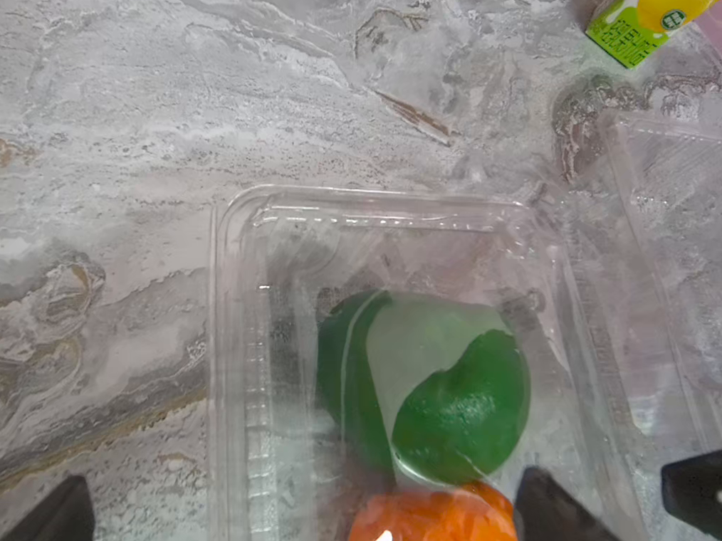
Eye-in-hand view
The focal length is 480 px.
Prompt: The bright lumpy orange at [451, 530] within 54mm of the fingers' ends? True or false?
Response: false

